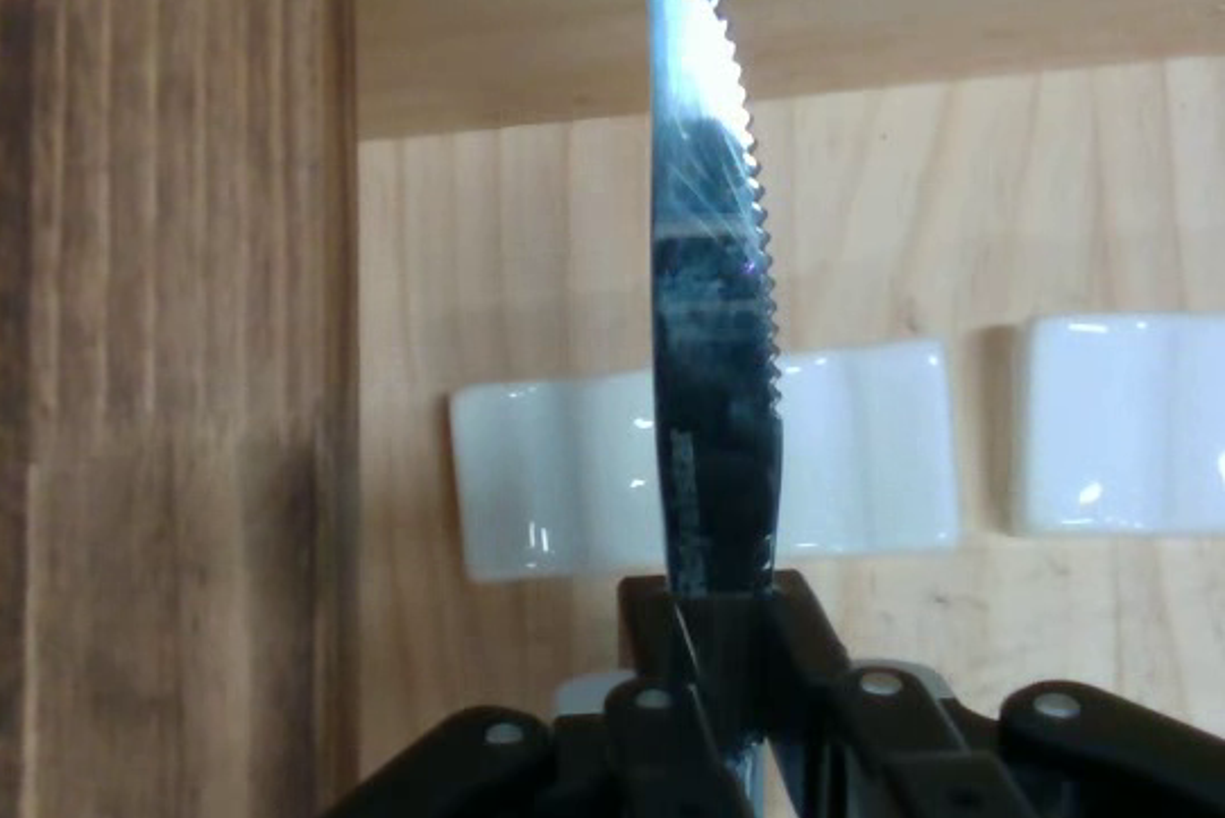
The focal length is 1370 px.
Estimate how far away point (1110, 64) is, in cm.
28.7
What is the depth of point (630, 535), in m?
0.284
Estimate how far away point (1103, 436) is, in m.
0.265
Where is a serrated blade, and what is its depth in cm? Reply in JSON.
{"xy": [714, 334], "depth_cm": 17.2}
